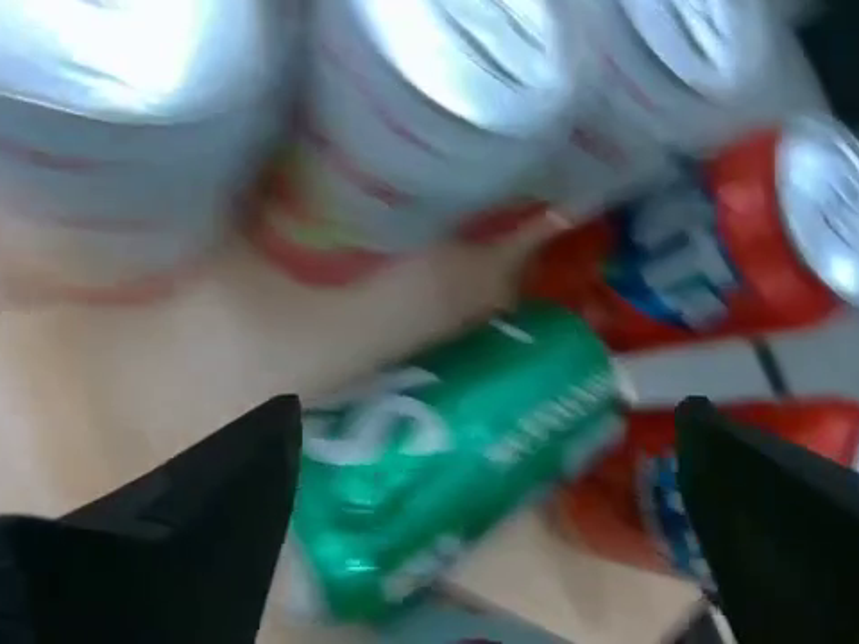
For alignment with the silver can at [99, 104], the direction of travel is left.
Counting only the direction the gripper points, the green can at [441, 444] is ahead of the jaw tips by 4.3 centimeters.
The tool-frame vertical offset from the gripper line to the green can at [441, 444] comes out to 3.2 centimeters down.
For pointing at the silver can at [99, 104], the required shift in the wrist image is up.
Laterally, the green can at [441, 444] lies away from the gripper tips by 1.0 centimeters to the left.
